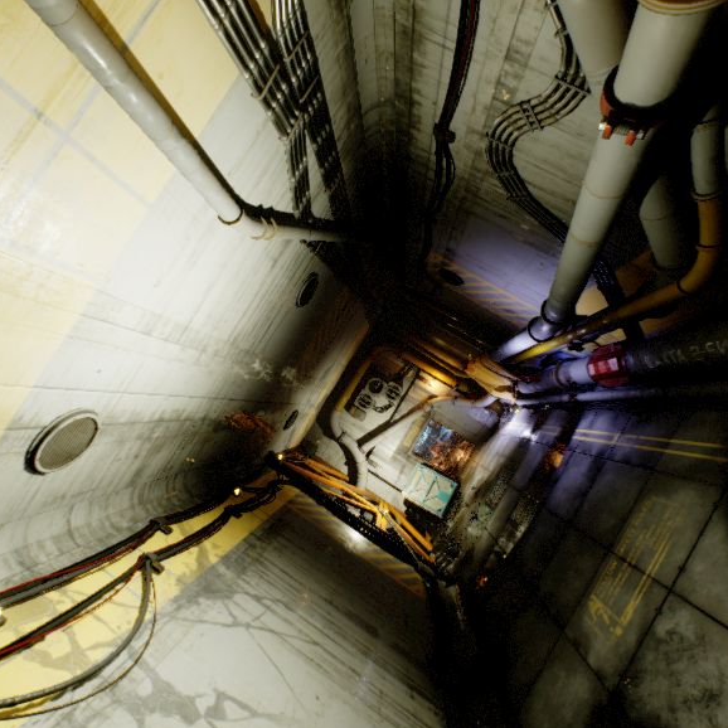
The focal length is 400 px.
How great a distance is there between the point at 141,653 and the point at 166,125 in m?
5.26

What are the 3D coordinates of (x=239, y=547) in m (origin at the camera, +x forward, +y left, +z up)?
(7.65, 2.37, -3.50)

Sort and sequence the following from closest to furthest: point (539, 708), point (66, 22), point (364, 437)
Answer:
point (66, 22)
point (539, 708)
point (364, 437)

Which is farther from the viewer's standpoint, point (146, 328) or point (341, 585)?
point (341, 585)

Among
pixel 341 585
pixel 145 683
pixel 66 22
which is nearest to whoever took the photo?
pixel 66 22

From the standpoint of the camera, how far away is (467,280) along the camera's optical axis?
39.2 feet

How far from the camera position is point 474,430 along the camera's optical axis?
18.6 meters

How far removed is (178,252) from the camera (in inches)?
181

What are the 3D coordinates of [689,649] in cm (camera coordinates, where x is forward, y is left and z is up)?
(456, -360, -316)

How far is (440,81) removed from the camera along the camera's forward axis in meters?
5.82

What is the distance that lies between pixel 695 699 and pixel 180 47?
25.7 ft

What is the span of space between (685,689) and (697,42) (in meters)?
5.98

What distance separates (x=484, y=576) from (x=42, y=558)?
951 cm

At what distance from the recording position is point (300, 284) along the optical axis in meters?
8.42

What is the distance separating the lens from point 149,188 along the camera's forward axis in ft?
12.4

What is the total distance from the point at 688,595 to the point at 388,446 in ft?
45.9

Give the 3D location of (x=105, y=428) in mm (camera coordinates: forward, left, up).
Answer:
(5134, 3344, -839)

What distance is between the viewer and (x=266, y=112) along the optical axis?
448 centimetres

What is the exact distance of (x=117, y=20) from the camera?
278 cm

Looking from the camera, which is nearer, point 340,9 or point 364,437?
point 340,9

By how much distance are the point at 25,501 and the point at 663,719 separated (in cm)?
741

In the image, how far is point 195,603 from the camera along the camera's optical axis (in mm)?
5621
